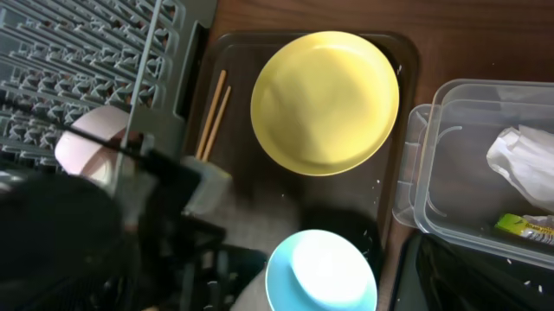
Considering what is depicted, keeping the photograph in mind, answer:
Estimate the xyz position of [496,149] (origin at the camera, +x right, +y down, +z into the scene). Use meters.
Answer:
(0.227, -0.005, 0.285)

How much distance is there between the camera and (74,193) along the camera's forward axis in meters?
0.14

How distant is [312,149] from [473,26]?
0.24 metres

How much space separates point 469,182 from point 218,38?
0.39 metres

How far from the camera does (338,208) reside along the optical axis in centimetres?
34.7

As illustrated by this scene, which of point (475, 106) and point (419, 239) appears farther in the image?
point (419, 239)

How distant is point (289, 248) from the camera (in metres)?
0.34

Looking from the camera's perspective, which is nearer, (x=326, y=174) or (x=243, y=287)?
(x=243, y=287)

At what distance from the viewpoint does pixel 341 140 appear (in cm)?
35.6

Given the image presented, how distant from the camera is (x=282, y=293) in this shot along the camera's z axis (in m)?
0.33

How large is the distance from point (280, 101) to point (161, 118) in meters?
0.17

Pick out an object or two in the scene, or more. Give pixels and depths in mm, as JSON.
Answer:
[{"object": "napkin", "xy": [524, 155], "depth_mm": 272}]

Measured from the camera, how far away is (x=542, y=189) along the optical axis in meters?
0.27

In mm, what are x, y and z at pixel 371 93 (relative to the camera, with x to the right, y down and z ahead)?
(121, -76, 350)

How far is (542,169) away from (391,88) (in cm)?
16.4

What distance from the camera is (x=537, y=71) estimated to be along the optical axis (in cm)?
29.8

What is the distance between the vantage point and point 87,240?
130 mm

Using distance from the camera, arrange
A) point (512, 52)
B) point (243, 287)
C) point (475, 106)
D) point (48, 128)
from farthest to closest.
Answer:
point (48, 128)
point (512, 52)
point (475, 106)
point (243, 287)
